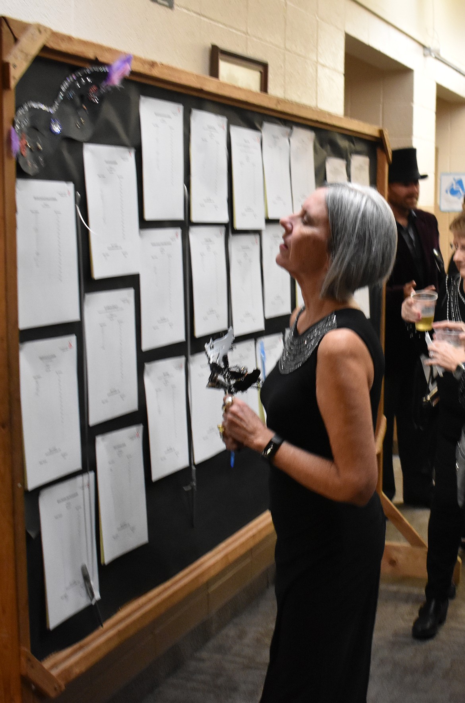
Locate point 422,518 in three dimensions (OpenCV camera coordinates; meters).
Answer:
(1.02, 0.89, 3.50)

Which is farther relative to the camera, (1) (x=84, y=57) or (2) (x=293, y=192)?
(2) (x=293, y=192)

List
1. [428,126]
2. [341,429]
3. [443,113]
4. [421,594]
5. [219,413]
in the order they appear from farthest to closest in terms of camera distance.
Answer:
[443,113] → [428,126] → [421,594] → [219,413] → [341,429]

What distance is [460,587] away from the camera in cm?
279

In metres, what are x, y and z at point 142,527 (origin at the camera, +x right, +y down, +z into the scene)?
(-0.23, 0.45, 1.68)

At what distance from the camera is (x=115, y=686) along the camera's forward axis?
1990mm

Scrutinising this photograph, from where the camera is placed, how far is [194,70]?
2.36m

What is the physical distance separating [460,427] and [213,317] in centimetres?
101

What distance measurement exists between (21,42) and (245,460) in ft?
4.48

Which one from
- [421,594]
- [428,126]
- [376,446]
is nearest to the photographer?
[376,446]

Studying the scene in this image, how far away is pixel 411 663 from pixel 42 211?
6.36ft

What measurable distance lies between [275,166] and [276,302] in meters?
0.44

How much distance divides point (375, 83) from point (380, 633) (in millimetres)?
3749

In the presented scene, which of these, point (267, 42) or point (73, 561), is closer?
point (73, 561)

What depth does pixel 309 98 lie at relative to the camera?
3.10m

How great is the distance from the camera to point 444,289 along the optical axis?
250 cm

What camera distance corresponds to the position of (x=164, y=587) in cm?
171

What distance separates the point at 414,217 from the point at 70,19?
2149mm

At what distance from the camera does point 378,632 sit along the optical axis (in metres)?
2.48

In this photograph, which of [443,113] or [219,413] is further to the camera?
[443,113]

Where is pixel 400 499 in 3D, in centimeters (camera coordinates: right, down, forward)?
(97, 86, 379)

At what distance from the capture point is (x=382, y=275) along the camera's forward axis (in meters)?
1.38

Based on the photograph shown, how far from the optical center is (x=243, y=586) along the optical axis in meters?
2.62
